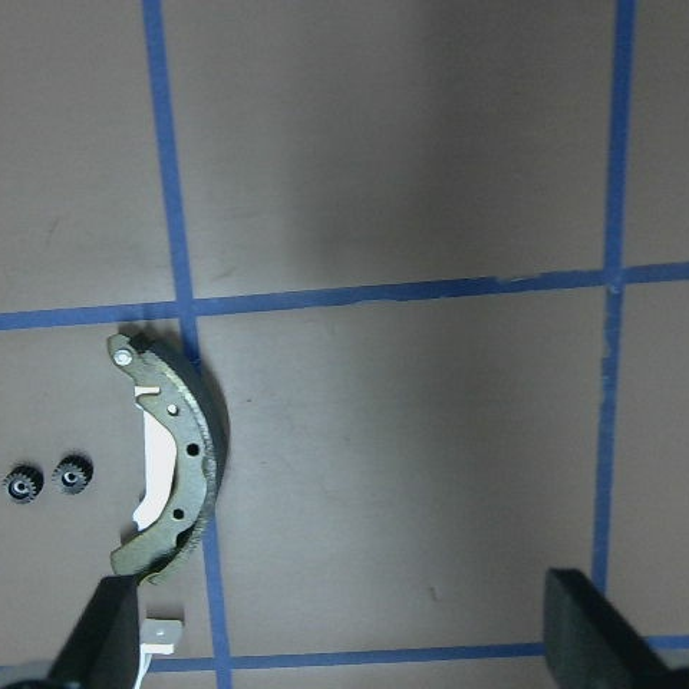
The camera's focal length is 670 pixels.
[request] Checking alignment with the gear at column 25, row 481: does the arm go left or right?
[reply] Left.
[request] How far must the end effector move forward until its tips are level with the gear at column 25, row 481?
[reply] Around 0.240m.
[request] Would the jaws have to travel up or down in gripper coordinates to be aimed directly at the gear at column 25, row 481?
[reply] Down.
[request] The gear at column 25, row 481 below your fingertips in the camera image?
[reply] No.
